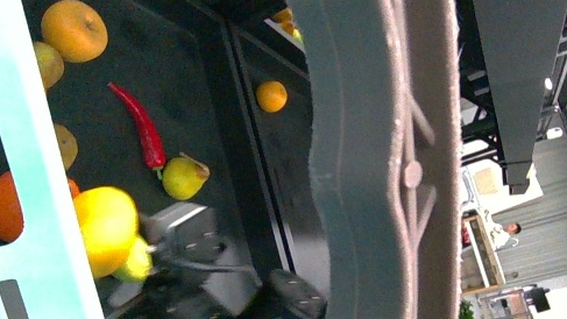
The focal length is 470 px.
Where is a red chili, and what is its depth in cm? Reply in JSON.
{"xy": [141, 127], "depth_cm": 74.4}
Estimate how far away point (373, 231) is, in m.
0.063
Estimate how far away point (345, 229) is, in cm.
6.5
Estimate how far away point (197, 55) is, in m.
1.003
